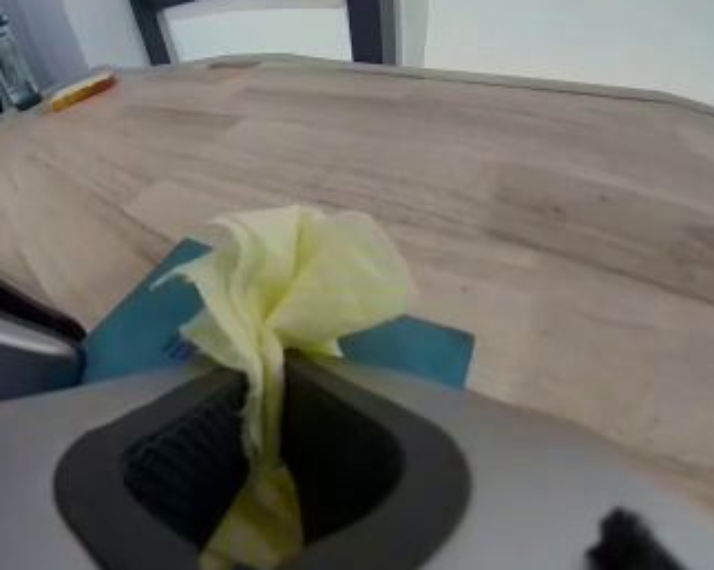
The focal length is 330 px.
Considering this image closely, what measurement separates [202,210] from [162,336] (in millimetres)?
99

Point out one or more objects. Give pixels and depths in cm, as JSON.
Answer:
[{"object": "blue cover", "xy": [423, 347], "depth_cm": 12.1}, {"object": "cloth", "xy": [292, 283], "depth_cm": 11.1}]

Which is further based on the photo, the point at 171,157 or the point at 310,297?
the point at 171,157

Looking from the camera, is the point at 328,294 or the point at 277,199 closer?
the point at 328,294

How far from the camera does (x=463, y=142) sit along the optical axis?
0.755 ft

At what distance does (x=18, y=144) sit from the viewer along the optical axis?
0.31 metres

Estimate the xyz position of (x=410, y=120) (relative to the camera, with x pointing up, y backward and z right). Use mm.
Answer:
(131, -255, 49)

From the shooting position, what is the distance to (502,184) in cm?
19.8

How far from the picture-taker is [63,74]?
2.784 ft

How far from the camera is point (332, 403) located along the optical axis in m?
0.09

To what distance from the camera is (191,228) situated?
18.4 cm

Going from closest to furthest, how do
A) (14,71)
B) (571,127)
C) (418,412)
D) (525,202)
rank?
1. (418,412)
2. (525,202)
3. (571,127)
4. (14,71)

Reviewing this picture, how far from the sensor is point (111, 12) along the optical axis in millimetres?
682

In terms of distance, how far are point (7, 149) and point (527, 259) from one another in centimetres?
65.7

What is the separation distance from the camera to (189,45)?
0.87 meters

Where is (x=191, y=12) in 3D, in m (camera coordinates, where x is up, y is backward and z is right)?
(0.880, -0.750, -0.512)

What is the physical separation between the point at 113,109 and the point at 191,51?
83.1 cm
